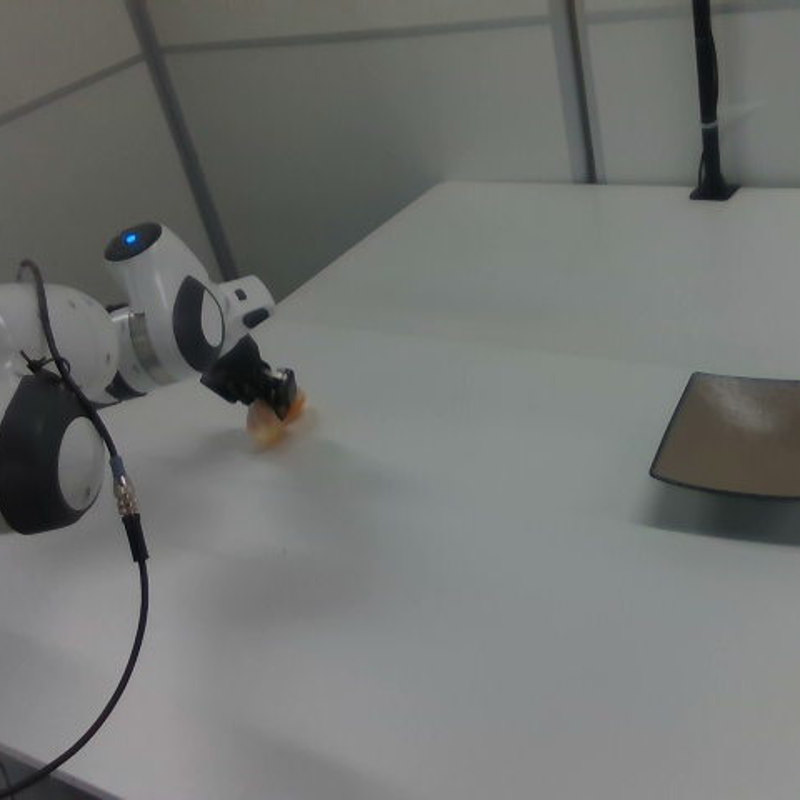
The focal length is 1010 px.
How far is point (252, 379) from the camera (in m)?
1.308
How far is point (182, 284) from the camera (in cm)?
112.0
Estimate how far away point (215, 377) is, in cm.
127.0
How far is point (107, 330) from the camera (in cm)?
88.4
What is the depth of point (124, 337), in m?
1.085
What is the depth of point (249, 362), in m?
1.274
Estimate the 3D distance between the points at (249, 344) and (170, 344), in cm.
19.6
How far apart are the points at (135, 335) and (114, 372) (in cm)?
19.0
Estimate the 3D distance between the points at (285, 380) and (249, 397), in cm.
8.6
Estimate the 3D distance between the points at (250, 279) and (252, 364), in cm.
10.7
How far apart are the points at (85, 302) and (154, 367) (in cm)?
22.3
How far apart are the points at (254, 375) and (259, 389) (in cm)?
2.9
